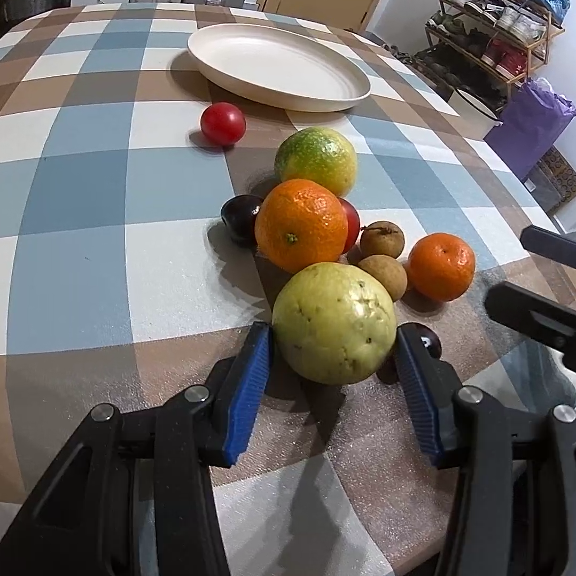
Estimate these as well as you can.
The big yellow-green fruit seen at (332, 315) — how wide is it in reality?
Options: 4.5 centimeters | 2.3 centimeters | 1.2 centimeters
4.5 centimeters
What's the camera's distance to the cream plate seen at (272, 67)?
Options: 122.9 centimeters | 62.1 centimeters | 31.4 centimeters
31.4 centimeters
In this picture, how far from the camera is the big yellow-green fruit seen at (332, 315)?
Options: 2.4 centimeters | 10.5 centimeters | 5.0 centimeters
10.5 centimeters
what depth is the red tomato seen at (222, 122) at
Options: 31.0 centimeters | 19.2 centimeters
19.2 centimeters
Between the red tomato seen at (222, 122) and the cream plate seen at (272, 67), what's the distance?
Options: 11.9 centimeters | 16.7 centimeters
16.7 centimeters
